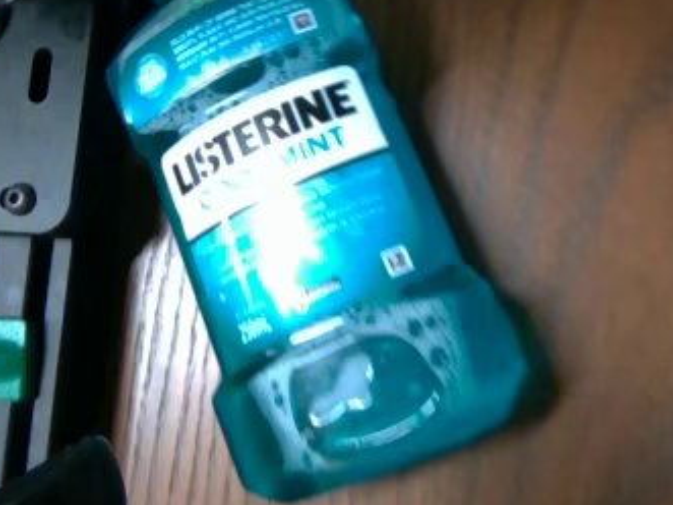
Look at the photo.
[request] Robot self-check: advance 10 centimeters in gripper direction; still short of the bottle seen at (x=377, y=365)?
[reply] No
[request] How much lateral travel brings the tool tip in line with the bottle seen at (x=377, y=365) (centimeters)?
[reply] Estimate: 1.1 centimeters to the left.
